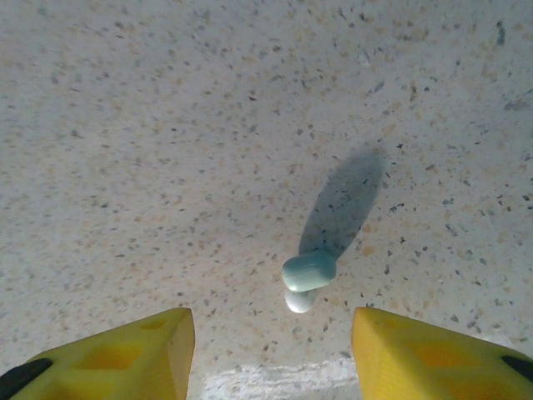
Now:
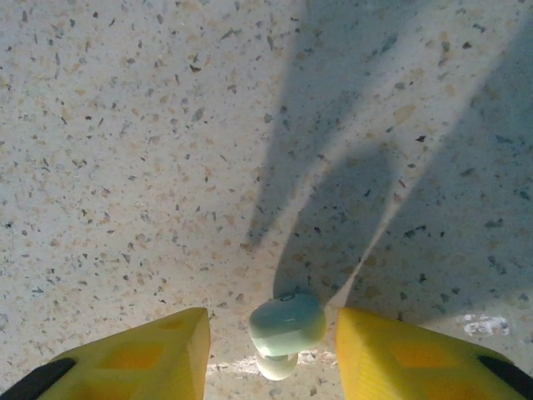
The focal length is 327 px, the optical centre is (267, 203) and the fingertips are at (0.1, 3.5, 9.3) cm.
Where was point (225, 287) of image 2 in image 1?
[264, 249]
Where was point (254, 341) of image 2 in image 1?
[286, 281]
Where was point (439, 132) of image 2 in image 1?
[411, 142]
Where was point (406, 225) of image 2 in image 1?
[391, 203]
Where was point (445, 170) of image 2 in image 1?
[416, 166]
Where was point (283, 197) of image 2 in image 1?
[308, 184]
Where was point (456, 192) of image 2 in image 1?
[423, 181]
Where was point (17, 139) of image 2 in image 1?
[120, 144]
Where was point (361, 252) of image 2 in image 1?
[360, 222]
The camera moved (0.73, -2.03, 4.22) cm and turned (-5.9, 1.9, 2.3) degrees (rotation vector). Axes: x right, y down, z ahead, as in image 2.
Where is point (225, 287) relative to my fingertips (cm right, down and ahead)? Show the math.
Same point in image 1: (264, 249)
Lens distortion: small
Without the rotation = (264, 249) rotated by (5.9, -1.9, -2.3) degrees = (254, 215)
Disparity in y = 215 − 287 = -72 px
Pixels from centre = 215 − 203 = 12 px
Depth = (focal length × move down − pixels from centre × move ahead) ÷ disparity = (327 × (-2.03) − 12 × 4.22) ÷ (-72) = (-663.81 − 50.64) ÷ (-72) = -714.45 ÷ (-72) = 9.9 cm
Right of the camera = (x − centre x) × depth ÷ focal length = (225 − 267) × 9.9 ÷ 327 = -1.3 cm
Down from the camera = (y − centre y) × depth ÷ focal length = (287 − 203) × 9.9 ÷ 327 = 2.5 cm
From the fingertips = (right, down, depth) − fingertips = (-1.3, 2.5, 9.9) − (0.1, 3.5, 9.3) = (-1.4, -1.0, 0.6) cm
Between the fingers? maybe
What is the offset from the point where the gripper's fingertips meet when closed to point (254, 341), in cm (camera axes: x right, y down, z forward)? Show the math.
Same point in image 1: (286, 281)
Lens distortion: small
Without the rotation = (286, 281) rotated by (5.9, -1.9, -2.3) degrees = (277, 245)
Disparity in y = 245 − 341 = -96 px
Pixels from centre = 245 − 203 = 42 px
Depth = (focal length × move down − pixels from centre × move ahead) ÷ disparity = (327 × (-2.03) − 42 × 4.22) ÷ (-96) = (-663.81 − 177.24) ÷ (-96) = -841.05 ÷ (-96) = 8.8 cm
Right of the camera = (x − centre x) × depth ÷ focal length = (254 − 267) × 8.8 ÷ 327 = -0.3 cm
Down from the camera = (y − centre y) × depth ÷ focal length = (341 − 203) × 8.8 ÷ 327 = 3.7 cm
From the fingertips = (right, down, depth) − fingertips = (-0.3, 3.7, 8.8) − (0.1, 3.5, 9.3) = (-0.4, 0.2, -0.5) cm
Between the fingers? yes
